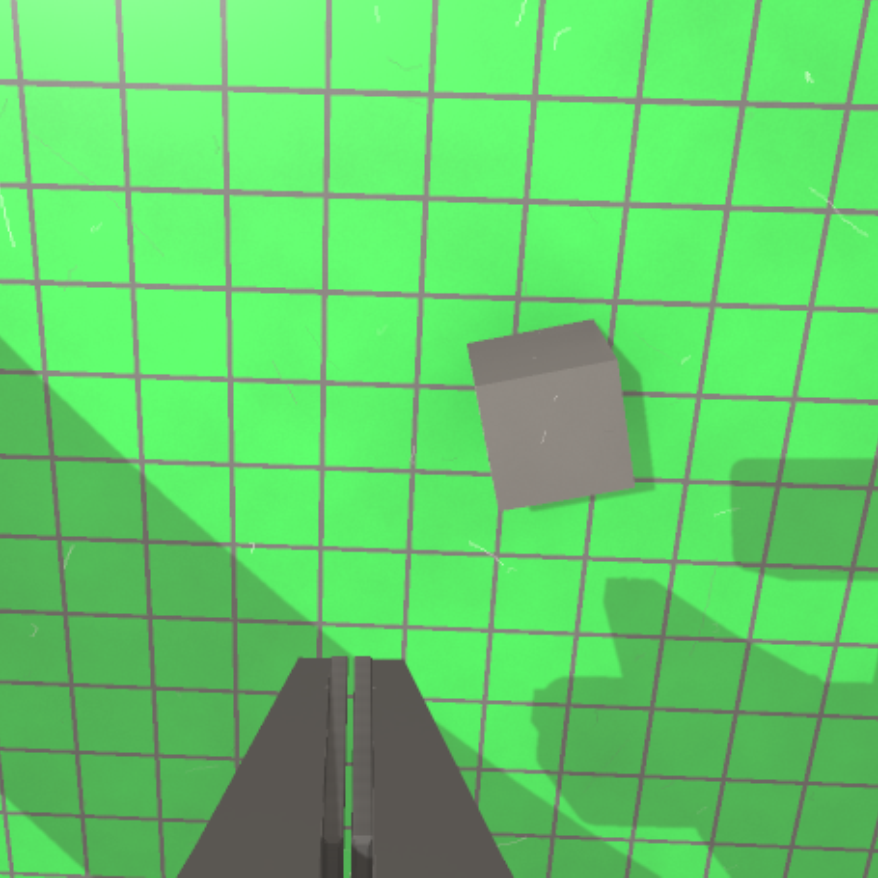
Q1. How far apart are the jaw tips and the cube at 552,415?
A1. From the fingertips, the distance to the cube at 552,415 comes to 15.4 centimetres.

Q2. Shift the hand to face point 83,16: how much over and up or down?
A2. In the plane at right angles to the fingers, the tool must move to align with point 83,16 by 6.8 centimetres to the left and 5.9 centimetres up.

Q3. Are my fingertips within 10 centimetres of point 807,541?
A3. nope

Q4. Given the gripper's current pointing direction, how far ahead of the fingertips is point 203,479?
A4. The approach depth from the fingertips to point 203,479 is about 17.9 centimetres.

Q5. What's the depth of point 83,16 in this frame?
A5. Point 83,16 appears at a camera distance of 26.6 centimetres.

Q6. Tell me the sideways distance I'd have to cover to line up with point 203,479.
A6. The side-to-side move that centers the gripper on point 203,479 is 4.4 centimetres to the left.

